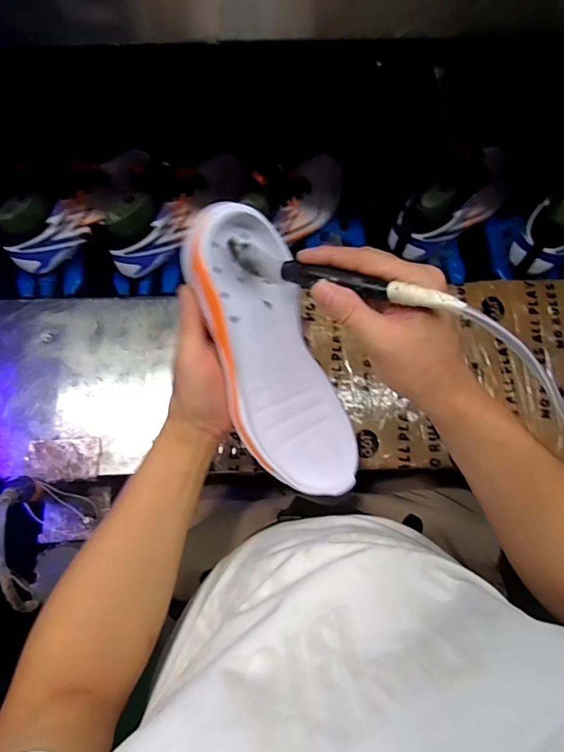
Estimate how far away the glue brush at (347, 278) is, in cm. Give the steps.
Edge pixels: (228, 246), (467, 311)
True size across the view ≈ 17.4 cm
Apparent size = √((467 - 228)² + (311 - 246)²) = 248 px
Focal length ≈ 440 px
Depth = focal length × true size / apparent size = 440 × 17.4 / 248 = 30.9 cm
